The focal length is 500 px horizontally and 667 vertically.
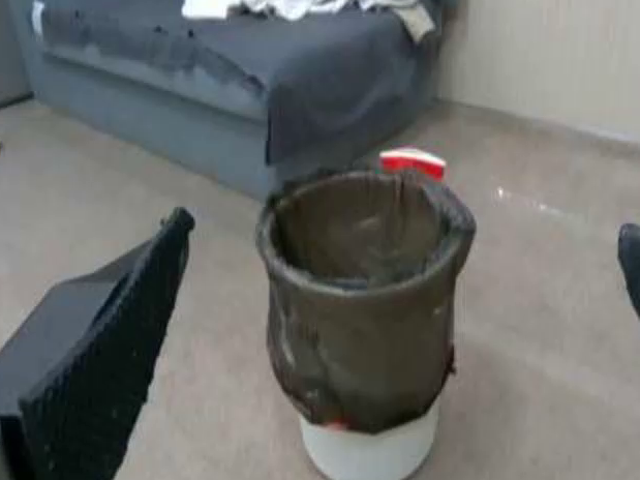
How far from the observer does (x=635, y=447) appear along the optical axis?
657 mm

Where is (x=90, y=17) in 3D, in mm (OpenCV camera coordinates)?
(-658, -483, 1530)

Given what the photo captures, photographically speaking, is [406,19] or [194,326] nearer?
[194,326]

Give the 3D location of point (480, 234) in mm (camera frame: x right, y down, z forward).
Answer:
(359, -9, 1099)

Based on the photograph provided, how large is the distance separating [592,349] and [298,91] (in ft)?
2.380

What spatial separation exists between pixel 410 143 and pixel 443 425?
885 millimetres

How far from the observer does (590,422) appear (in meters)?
0.696

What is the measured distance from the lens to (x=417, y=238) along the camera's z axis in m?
0.700

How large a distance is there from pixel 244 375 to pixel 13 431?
792 mm

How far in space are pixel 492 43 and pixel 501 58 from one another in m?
0.046

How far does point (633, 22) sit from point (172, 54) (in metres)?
1.226

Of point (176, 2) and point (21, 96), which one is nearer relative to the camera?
point (176, 2)

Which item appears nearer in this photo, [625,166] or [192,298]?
[192,298]

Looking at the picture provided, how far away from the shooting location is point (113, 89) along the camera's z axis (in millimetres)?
1596

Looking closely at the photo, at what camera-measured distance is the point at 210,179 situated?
4.608ft

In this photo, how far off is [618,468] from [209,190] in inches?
41.36

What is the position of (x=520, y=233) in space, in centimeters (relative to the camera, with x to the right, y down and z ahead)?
(44.7, -1.1, 108.5)

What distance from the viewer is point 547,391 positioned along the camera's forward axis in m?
0.748

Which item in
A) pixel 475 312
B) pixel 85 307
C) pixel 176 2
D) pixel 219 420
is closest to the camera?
pixel 85 307

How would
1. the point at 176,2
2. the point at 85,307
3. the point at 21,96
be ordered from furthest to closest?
the point at 21,96, the point at 176,2, the point at 85,307

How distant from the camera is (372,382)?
574 mm

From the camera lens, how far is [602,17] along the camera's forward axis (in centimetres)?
134.3

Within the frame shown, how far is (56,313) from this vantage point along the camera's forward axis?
3.46 inches
